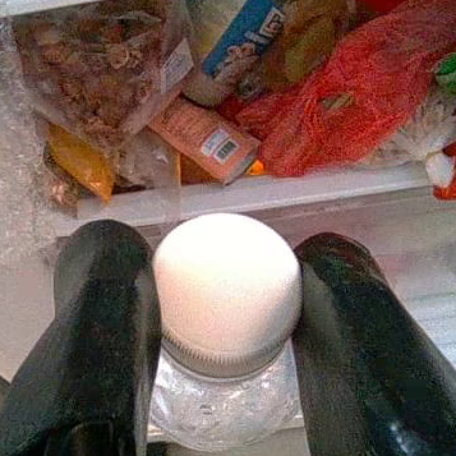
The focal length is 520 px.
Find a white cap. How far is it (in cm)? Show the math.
Pixel: (228, 273)
Edges: (218, 213), (242, 375)
Size in pixels = √((242 − 218)² + (375 − 213)²) = 164 px
True size ≈ 2.8 cm
Distance from the camera = focal length × true size ÷ size in pixels = 520 × 2.8 ÷ 164 = 8.9 cm
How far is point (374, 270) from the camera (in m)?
0.087
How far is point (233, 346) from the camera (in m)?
0.088
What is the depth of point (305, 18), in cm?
43.7
